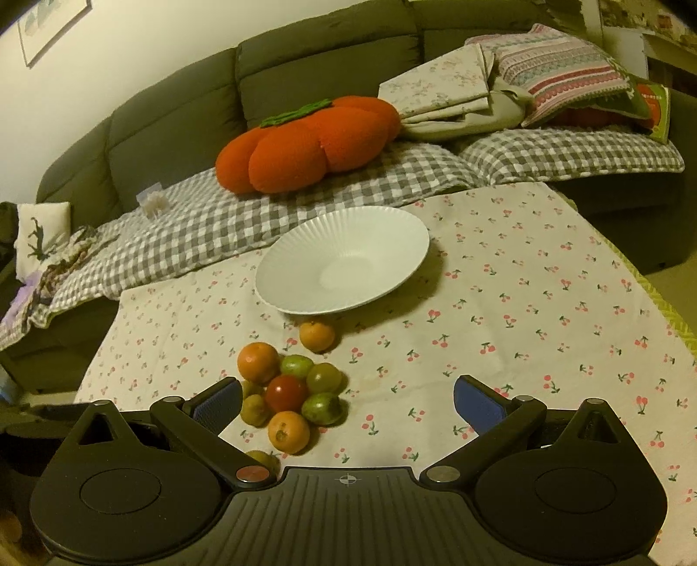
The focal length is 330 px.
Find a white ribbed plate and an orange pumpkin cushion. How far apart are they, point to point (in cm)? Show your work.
White ribbed plate: at (344, 258), depth ≈ 42.7 cm
Orange pumpkin cushion: at (342, 134), depth ≈ 45.9 cm
Difference across the image ≈ 20.2 cm
Depth difference = 45.9 − 42.7 = 3.2 cm
Straight-line distance = √(difference across the image² + depth difference²) = √(20.2² + 3.2²) = 20.5 cm
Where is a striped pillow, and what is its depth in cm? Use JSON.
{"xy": [562, 69], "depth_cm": 42.9}
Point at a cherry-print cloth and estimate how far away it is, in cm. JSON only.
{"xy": [519, 299], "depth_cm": 29.9}
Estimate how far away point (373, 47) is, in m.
0.733
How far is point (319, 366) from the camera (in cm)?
28.3
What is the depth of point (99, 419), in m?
0.066
